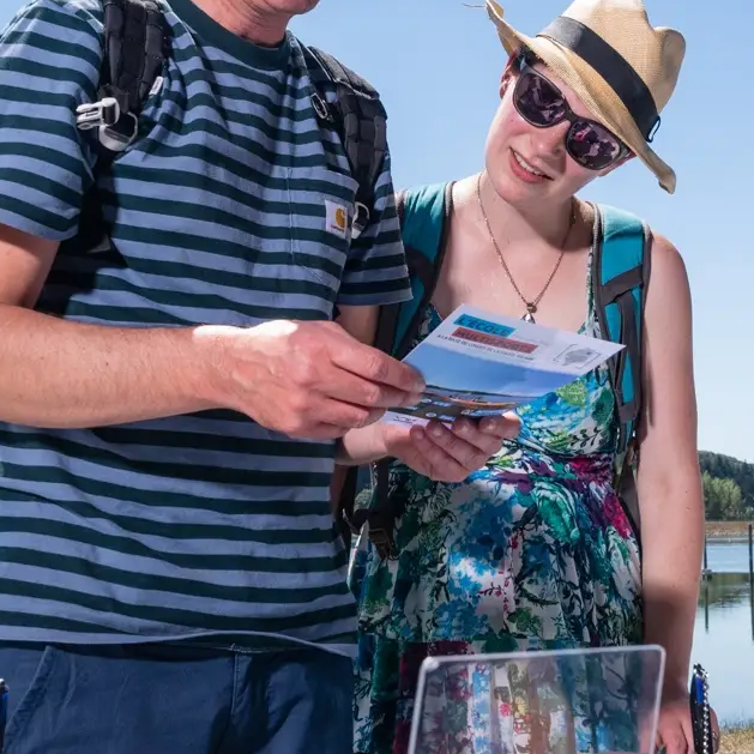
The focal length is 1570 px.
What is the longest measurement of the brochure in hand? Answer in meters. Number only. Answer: 0.18
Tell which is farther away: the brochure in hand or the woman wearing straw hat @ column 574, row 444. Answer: woman wearing straw hat
